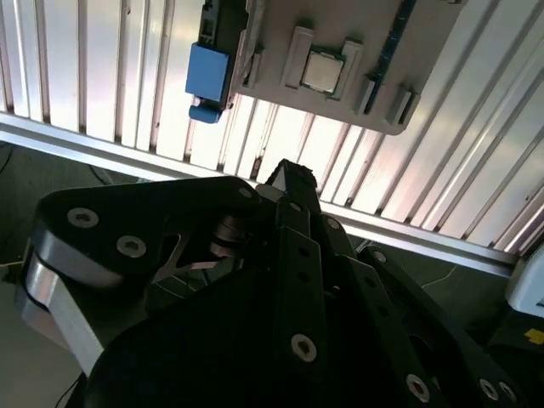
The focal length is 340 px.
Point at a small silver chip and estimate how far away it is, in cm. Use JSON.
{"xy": [324, 68], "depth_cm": 31.5}
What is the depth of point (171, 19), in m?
0.316
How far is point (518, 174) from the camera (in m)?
0.378
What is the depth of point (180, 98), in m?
0.353
